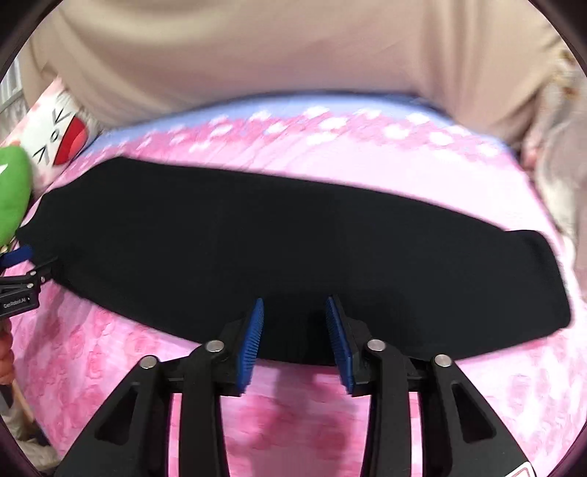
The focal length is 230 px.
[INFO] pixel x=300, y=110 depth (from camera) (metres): 0.40
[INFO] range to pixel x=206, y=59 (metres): 0.29
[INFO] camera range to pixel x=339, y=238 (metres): 0.20
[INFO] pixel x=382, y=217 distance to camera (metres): 0.21
